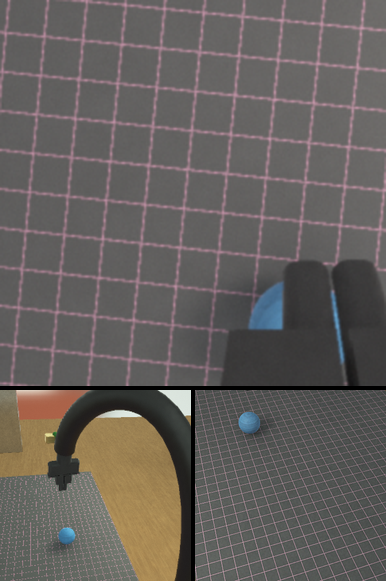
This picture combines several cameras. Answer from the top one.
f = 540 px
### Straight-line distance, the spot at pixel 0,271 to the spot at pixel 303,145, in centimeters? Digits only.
20.2

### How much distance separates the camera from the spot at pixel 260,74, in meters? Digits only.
0.316

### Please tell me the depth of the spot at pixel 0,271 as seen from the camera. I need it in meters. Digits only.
0.357

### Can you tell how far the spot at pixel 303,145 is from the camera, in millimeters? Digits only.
317

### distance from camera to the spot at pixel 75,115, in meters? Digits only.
0.339

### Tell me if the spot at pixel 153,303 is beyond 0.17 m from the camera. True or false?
true

